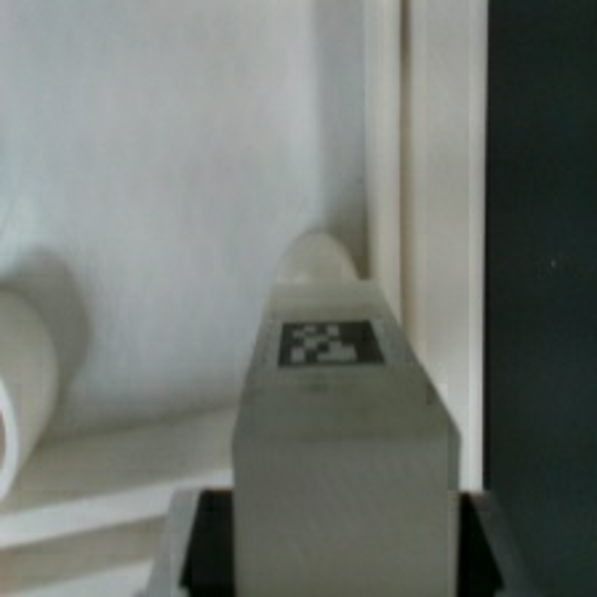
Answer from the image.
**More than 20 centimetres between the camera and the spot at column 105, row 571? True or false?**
False

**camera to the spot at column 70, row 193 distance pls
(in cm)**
14.9 centimetres

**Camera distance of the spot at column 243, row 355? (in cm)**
16.2 centimetres

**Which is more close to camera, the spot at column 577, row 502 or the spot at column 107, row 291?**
The spot at column 107, row 291

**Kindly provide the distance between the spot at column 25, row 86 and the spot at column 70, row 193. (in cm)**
2.3 centimetres

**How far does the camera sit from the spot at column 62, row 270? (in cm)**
15.4 centimetres

